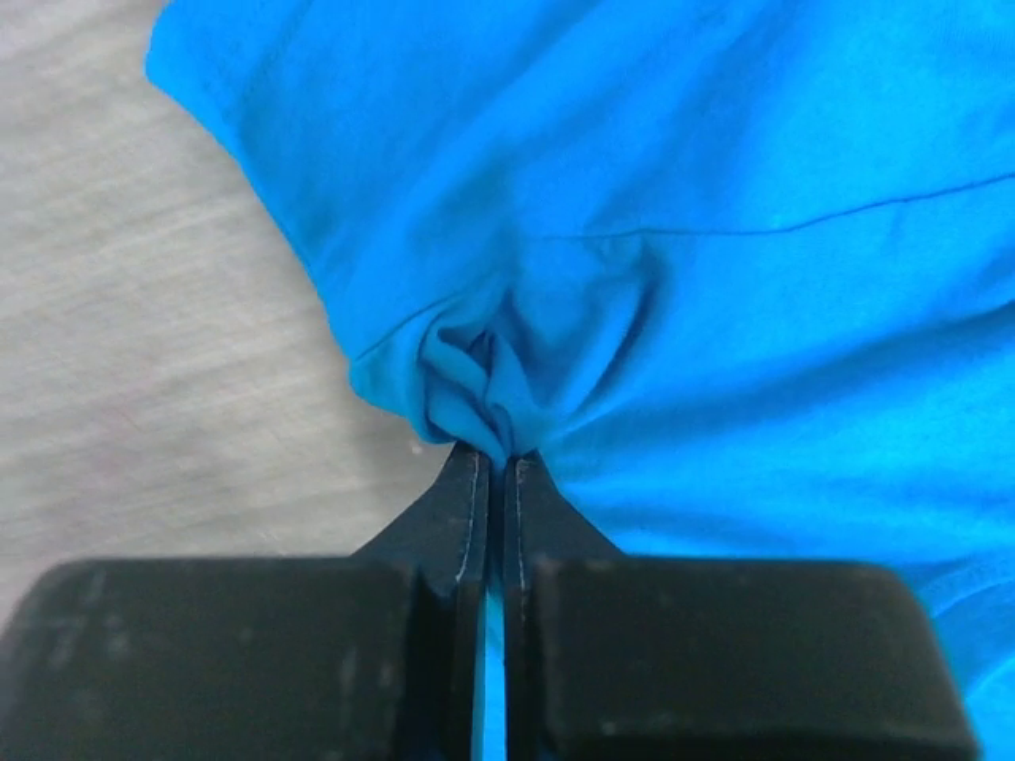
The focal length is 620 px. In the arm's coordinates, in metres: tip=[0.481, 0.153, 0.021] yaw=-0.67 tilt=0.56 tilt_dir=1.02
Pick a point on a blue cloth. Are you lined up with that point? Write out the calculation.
Blue cloth: at (685, 246)
Where the gripper would land: (498, 453)
Offset right in the image ≈ 0.040 m
Offset up in the image ≈ 0.049 m
Image right, in the arm's axes = (cos(yaw), sin(yaw)) = (cos(-0.67), sin(-0.67)) = (0.784, -0.621)
Image up, in the arm's axes = (-sin(yaw), cos(yaw)) = (0.621, 0.784)
Move = offset right · image right + offset up · image up = 0.040 · (0.784, -0.621) + 0.049 · (0.621, 0.784) = (0.062, 0.014) m
Target = tip + move = (0.481, 0.153) + (0.062, 0.014) = (0.543, 0.167) m
Distance to move = √(0.062² + 0.014²) = 0.064 m
Lined up (within 0.02 m)? 0.064 ≥ 0.02, so no
